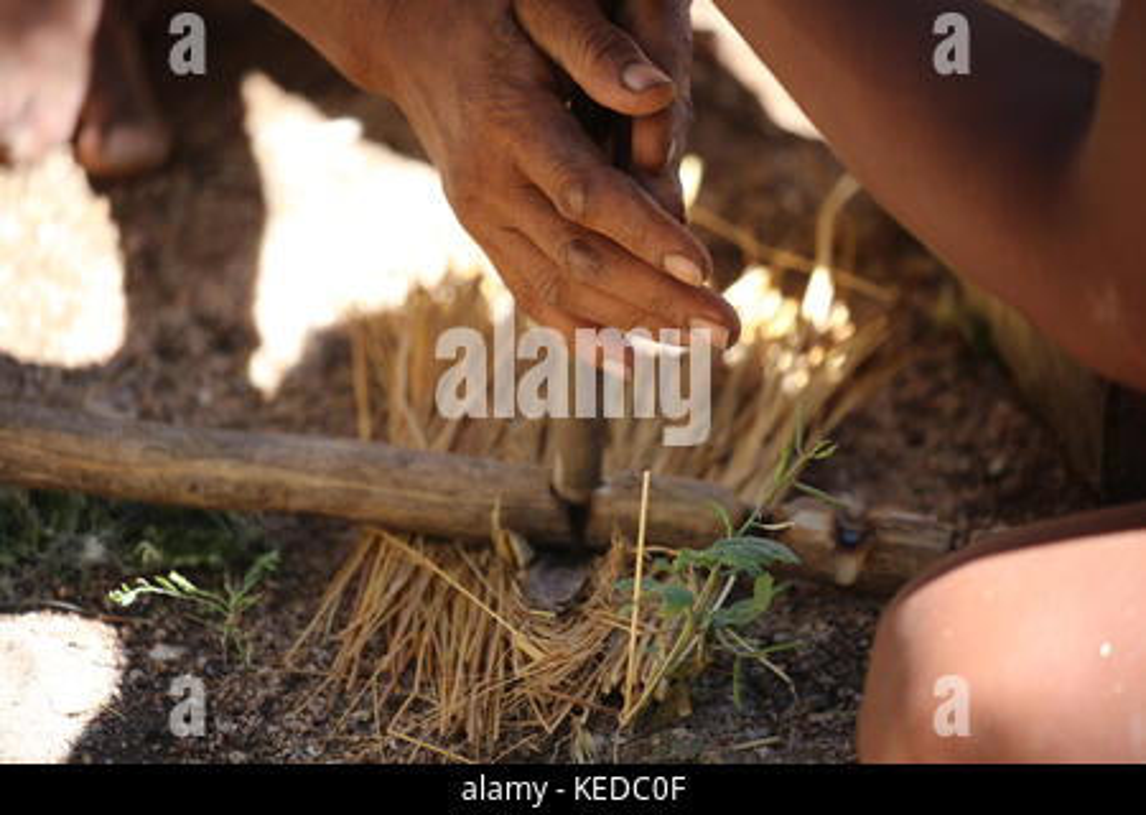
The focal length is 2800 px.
Q1. Before I do anything, I need to know how wide the green plant sprout at (714, 589) is. (Unit: inches)
A1. 2 in.

Q2. How far is the green plant sprout at (714, 589) from where the picture was taken in inches?
A2. 35 in.

